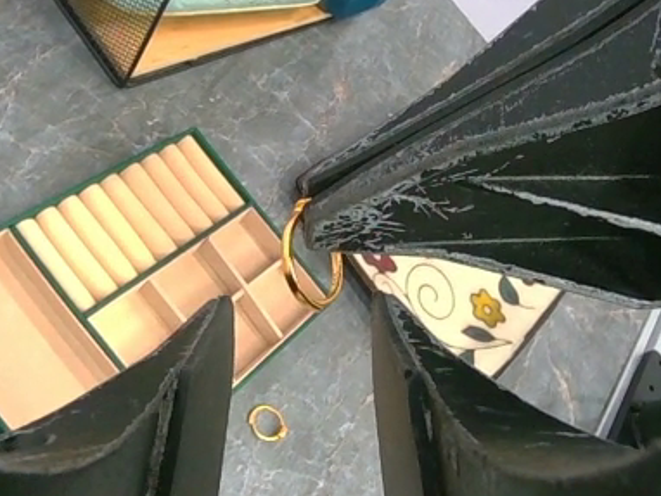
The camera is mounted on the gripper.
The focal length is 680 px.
what is distance of the surface at x=168, y=230 to the camera
In mm, please.
422 mm.

The surface at x=315, y=453 vs the surface at x=502, y=424, which is nearer the lens?
The surface at x=502, y=424.

In this picture, how far from the camera is the surface at x=485, y=464? In mm, please.
61 mm.

How far from the camera would you say the surface at x=481, y=144 is? In mm, please.
123 mm.

How far is the surface at x=85, y=28 from where the picture was taken? In mm, please.
464 mm.

How far does the camera sit from the surface at x=371, y=180? In mm, please.
135 mm.

How much distance lies between the surface at x=315, y=453 and the surface at x=502, y=424, point to point? In mm, please.
372 mm.

